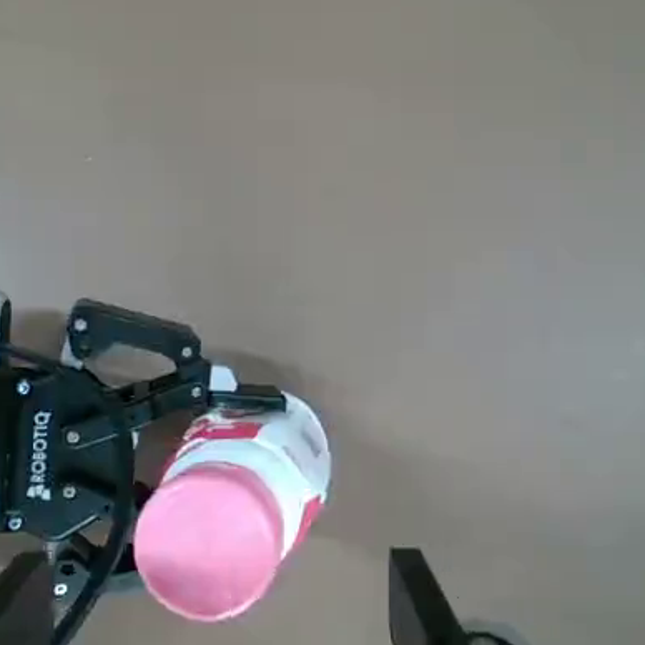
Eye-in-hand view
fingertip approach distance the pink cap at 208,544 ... 1.2 in
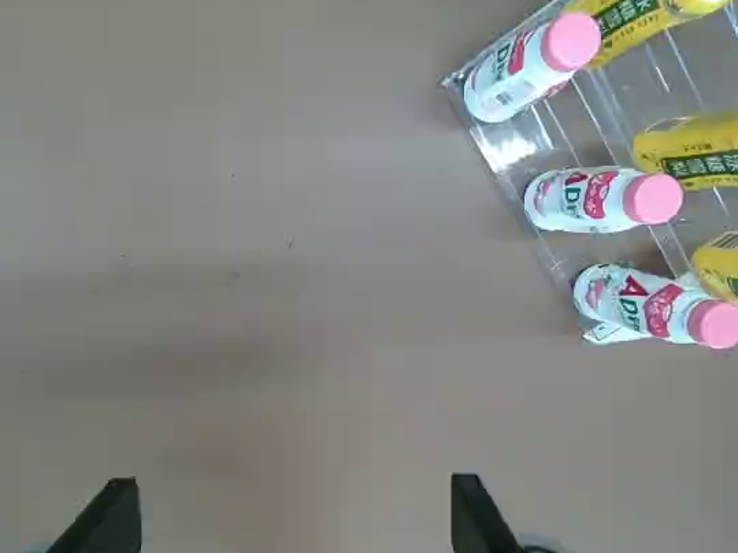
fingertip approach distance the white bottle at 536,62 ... 11.4 in
